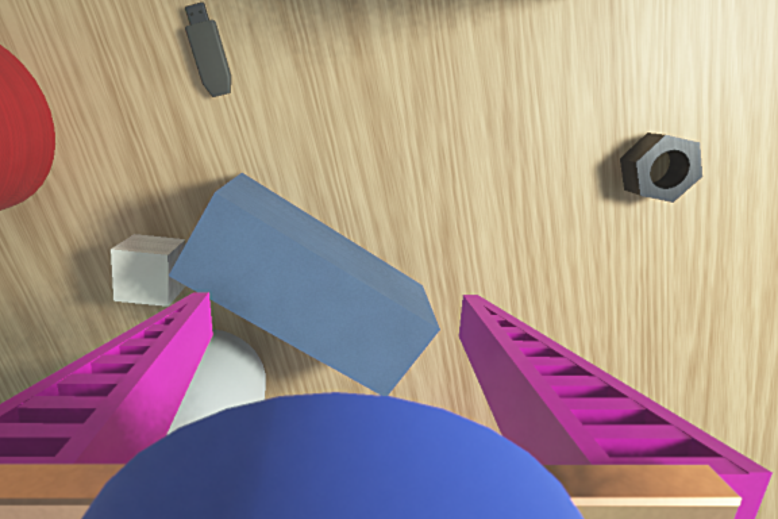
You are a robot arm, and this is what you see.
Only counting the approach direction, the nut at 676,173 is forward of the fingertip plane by 3.9 in.
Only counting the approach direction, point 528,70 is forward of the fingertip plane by 4.2 in.
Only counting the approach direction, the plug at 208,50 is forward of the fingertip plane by 4.1 in.
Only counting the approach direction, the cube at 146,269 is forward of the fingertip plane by 3.4 in.
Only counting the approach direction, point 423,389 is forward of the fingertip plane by 4.3 in.
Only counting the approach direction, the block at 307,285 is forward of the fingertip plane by 2.4 in.
